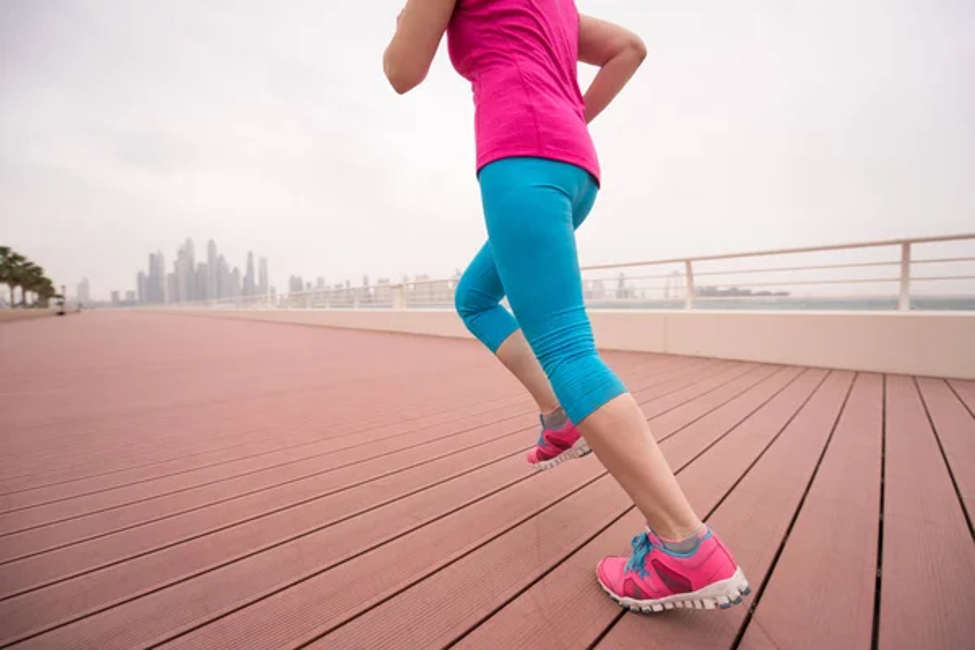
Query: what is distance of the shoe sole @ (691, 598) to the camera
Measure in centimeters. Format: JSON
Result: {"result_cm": 75.6}
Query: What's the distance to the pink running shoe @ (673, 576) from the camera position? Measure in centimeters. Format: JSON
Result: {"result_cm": 76.5}
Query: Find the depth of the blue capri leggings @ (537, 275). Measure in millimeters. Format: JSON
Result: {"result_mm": 820}
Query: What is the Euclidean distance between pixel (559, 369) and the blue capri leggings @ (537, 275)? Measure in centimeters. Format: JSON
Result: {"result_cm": 16.8}
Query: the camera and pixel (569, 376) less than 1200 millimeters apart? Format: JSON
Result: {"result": true}
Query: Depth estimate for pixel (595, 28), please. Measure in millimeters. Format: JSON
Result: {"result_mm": 1103}
